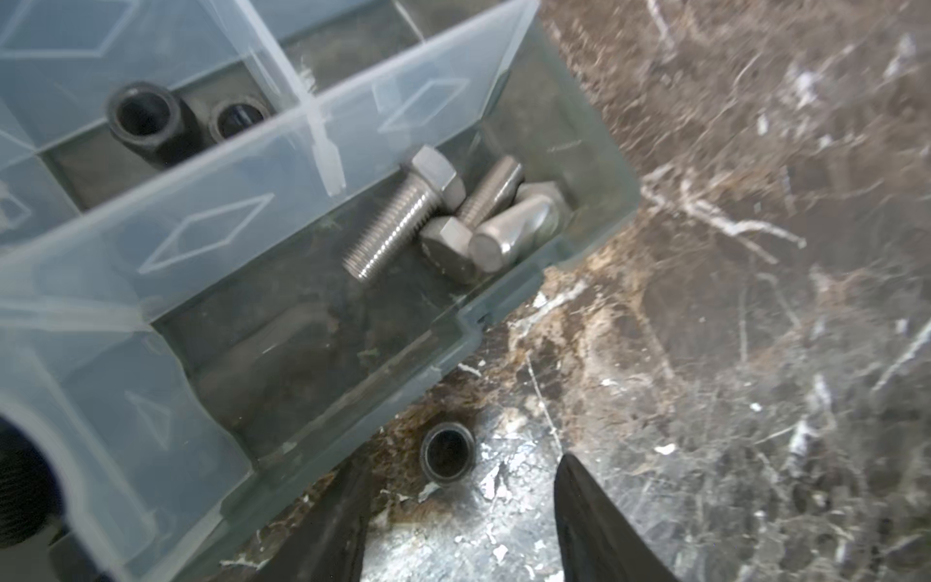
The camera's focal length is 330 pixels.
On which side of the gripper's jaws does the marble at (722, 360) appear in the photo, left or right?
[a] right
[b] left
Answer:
a
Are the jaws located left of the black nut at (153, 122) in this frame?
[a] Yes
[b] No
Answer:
b
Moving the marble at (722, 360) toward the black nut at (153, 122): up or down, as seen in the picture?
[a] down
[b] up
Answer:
b
